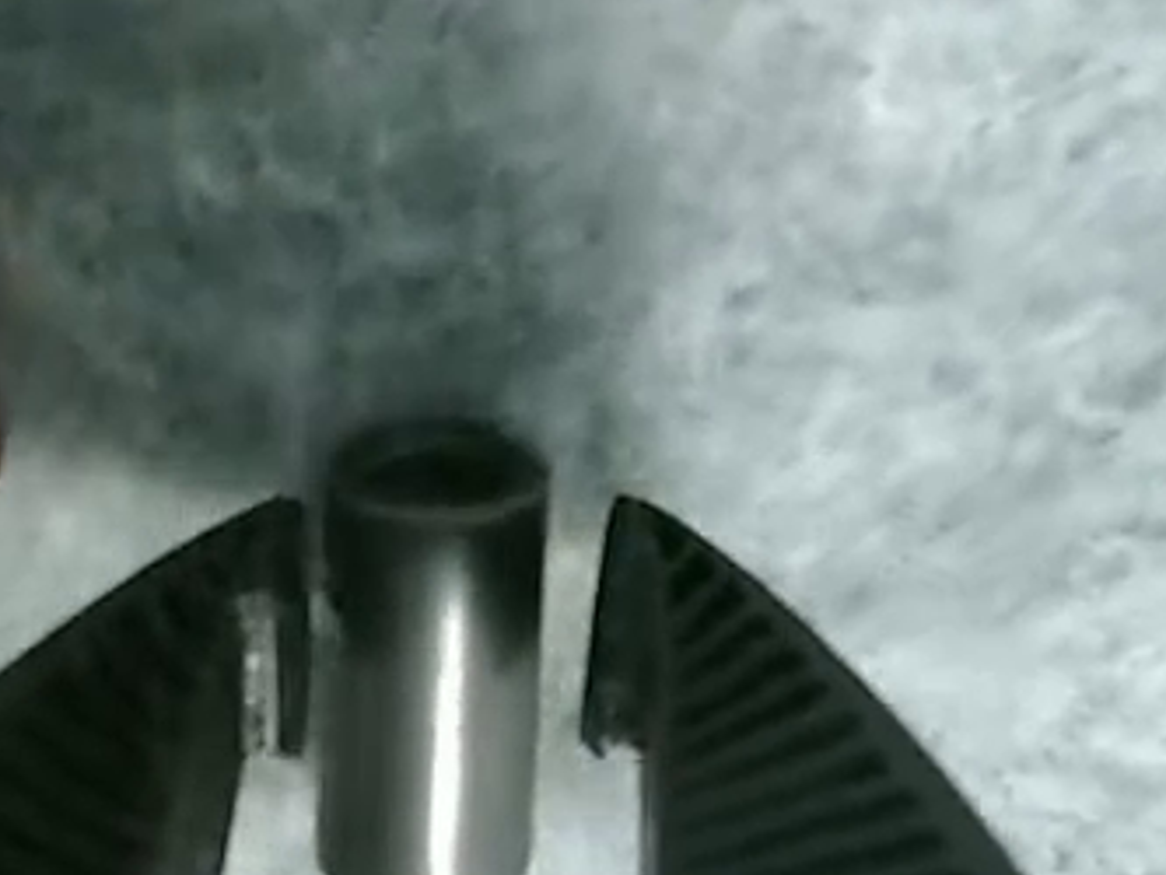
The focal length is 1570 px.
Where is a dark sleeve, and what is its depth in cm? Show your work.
Location: (435, 708)
Endpoints: (317, 667), (538, 675)
Apparent size = sqrt((538 - 317)^2 + (675 - 667)^2) = 221 px
Real size: about 1.6 cm
Distance = focal length * real size / apparent size = 1570 * 1.6 / 221 = 11.4 cm
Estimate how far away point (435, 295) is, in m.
0.12
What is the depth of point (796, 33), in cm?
11.8
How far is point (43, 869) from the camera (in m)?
0.09
